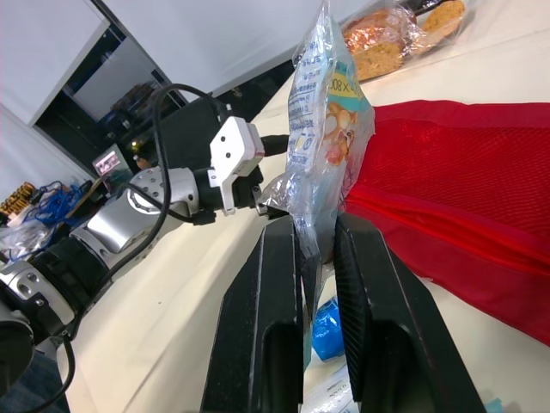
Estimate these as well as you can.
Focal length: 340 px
is the camera less than 40 in away from pixel (x=155, y=323)
Write 1 for yes and 0 for no.
Answer:
1
Looking at this photo, is pixel (x=170, y=372) or pixel (x=497, y=254) farther from where the picture was taken?
Answer:
pixel (x=170, y=372)
Tell me the distance between pixel (x=485, y=151) and pixel (x=119, y=392). Report lengths in inches. No need to be exact.
Answer:
18
Please compare pixel (x=333, y=37) and pixel (x=125, y=372) and say which is nearer to the camera.
Answer:
pixel (x=333, y=37)
how far between pixel (x=497, y=254) and pixel (x=170, y=372)
Report lengths in inches. No need to be exact.
Answer:
13
